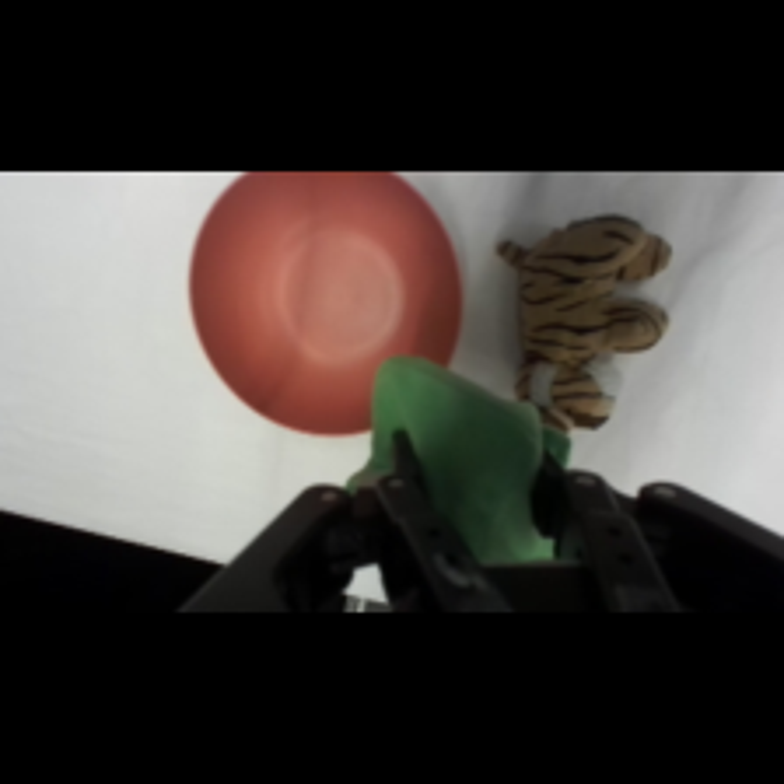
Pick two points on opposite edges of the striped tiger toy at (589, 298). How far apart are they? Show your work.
Actual span ≈ 12.0 cm
Endpoints: (580, 222), (605, 416)
Span in the image = sqrt((605 - 580)^2 + (416 - 222)^2) = 196 px
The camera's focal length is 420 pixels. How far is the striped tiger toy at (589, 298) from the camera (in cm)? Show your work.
Depth = focal length * actual span / span in the image = 420 * 12.0 / 196 = 25.7 cm
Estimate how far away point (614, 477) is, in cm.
33.2
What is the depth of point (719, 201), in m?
0.273
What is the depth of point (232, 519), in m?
0.391
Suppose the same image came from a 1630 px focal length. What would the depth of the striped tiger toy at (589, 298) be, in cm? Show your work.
Depth = focal length * actual span / span in the image = 1630 * 12.0 / 196 = 99.8 cm
